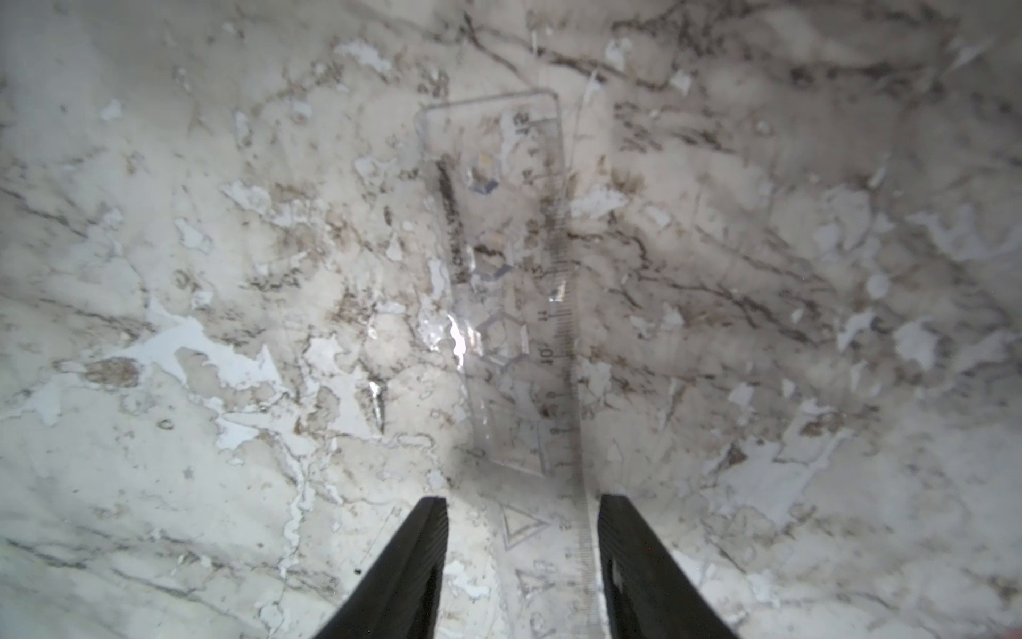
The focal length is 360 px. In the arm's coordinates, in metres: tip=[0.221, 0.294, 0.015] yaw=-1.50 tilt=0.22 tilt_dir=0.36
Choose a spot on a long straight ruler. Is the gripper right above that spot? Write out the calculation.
Long straight ruler: pixel (495, 140)
Spot straight below the gripper: (518, 494)
Offset right in the image ≈ -0.005 m
Offset up in the image ≈ 0.089 m
Image right, in the arm's axes = (cos(yaw), sin(yaw)) = (cos(-1.50), sin(-1.50)) = (0.071, -0.997)
Image up, in the arm's axes = (-sin(yaw), cos(yaw)) = (0.997, 0.071)
Move = offset right × image right + offset up × image up = -0.005 × (0.071, -0.997) + 0.089 × (0.997, 0.071) = (0.088, 0.011) m
Goal = tip + move = (0.221, 0.294) + (0.088, 0.011) = (0.309, 0.305) m
Length of the move = √(0.088² + 0.011²) = 0.089 m
Lined up (within 0.02 m)? 0.089 ≥ 0.02, so no
